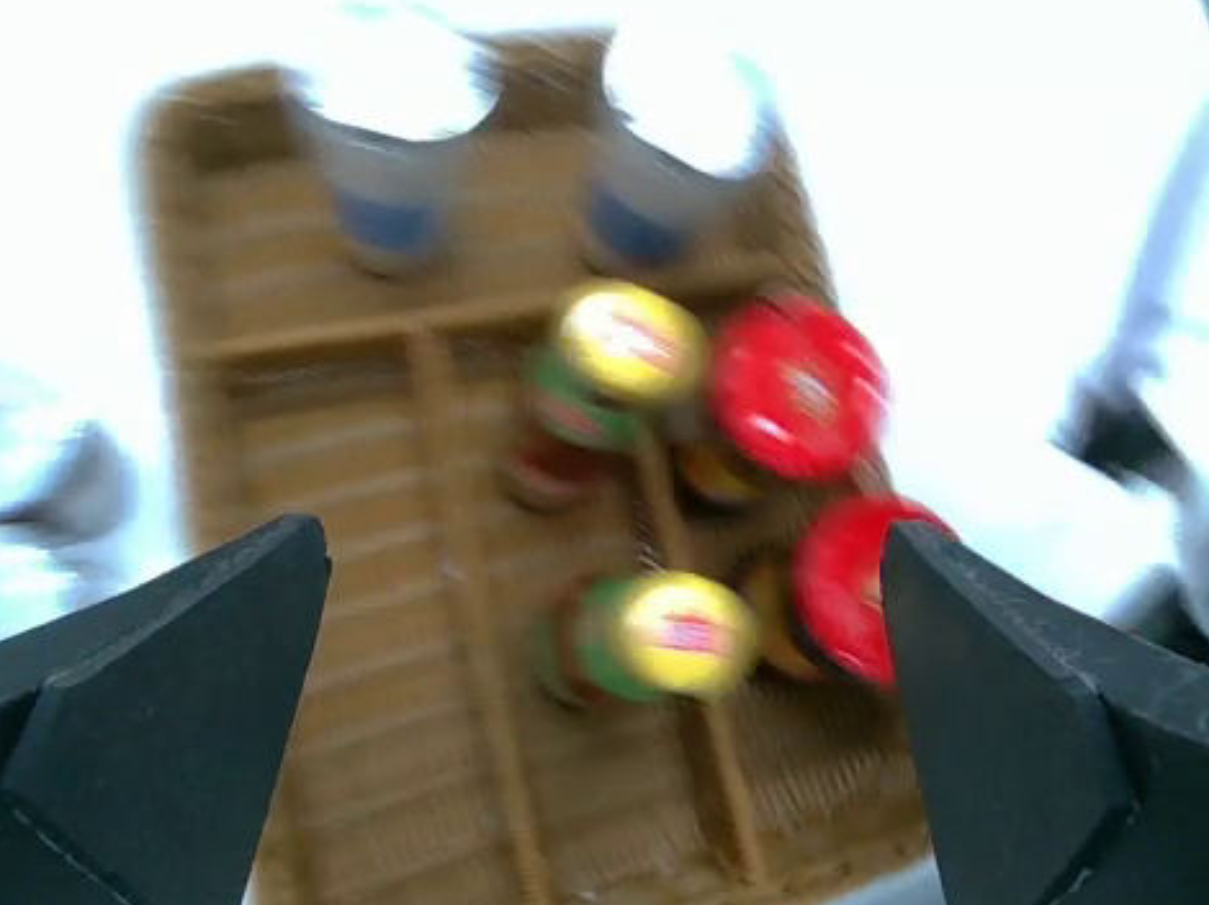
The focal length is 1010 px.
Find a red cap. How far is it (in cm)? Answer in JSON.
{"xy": [839, 554], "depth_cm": 36.2}
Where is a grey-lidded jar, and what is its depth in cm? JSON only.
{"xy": [392, 91], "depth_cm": 34.4}
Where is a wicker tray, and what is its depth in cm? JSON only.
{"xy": [479, 849], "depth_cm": 43.8}
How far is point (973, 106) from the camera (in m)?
0.598
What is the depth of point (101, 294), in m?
0.457
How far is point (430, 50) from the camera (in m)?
0.349
